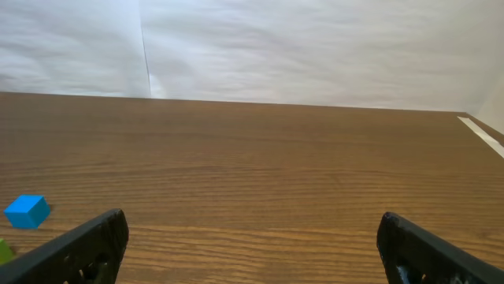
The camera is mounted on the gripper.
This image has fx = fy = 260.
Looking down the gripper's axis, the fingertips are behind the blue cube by 13.9 centimeters.
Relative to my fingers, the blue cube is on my left.
